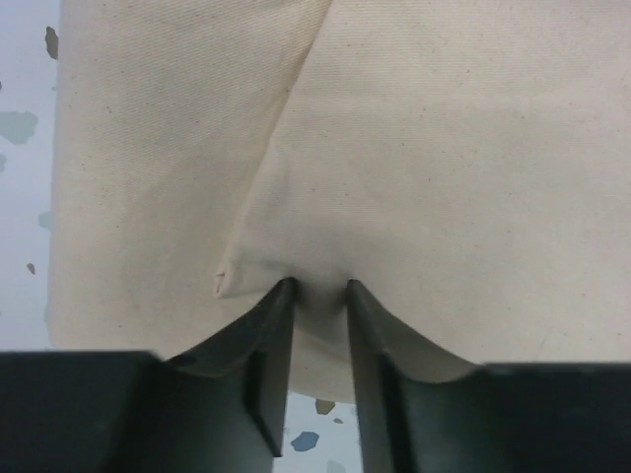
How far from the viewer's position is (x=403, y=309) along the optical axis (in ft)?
0.510

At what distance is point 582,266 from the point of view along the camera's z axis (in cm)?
15.5

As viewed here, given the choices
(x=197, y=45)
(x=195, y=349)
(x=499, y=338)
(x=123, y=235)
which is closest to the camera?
(x=195, y=349)

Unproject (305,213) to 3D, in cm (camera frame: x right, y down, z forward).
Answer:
(-0.7, -1.0, 13.9)

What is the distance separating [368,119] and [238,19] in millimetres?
50

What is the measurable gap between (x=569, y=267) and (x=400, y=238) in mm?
72

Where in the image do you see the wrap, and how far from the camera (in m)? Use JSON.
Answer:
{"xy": [444, 148], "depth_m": 0.133}

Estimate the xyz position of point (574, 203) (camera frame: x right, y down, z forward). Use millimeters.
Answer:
(95, -15, 145)

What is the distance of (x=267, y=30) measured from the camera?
0.115 meters

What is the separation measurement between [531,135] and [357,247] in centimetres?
7.3

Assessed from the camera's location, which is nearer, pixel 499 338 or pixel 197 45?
pixel 197 45

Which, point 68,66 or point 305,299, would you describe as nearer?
point 68,66

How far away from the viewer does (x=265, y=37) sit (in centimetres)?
11.6

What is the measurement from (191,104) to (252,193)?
0.035 metres

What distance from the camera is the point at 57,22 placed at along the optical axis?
0.142m

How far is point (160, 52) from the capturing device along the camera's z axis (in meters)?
0.113

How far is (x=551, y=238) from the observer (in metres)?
0.150

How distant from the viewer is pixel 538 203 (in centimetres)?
14.4
